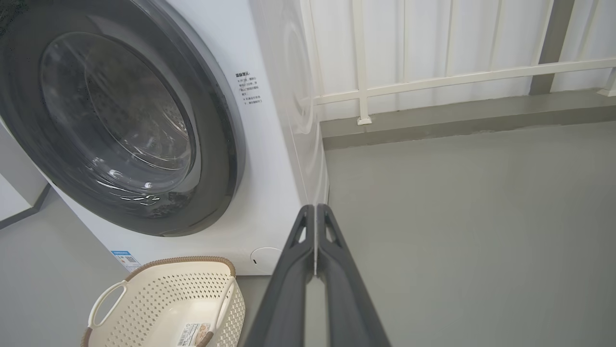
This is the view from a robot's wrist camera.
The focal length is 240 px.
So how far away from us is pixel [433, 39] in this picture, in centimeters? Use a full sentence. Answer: The distance between the camera and pixel [433, 39] comes out to 97.7 centimeters.
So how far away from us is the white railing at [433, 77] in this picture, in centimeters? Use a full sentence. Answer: The distance between the camera and the white railing at [433, 77] comes out to 105.7 centimeters.
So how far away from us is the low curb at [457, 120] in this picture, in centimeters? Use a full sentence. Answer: The distance between the camera and the low curb at [457, 120] comes out to 99.0 centimeters.
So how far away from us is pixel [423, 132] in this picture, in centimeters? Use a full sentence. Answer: The distance between the camera and pixel [423, 132] comes out to 103.8 centimeters.
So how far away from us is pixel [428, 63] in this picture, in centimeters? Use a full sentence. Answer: The distance between the camera and pixel [428, 63] comes out to 103.0 centimeters.
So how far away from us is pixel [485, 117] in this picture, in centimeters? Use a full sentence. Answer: The distance between the camera and pixel [485, 117] comes out to 96.8 centimeters.
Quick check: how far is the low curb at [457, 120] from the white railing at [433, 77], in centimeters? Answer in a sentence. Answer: The straight-line distance between the low curb at [457, 120] and the white railing at [433, 77] is 23.1 centimeters.
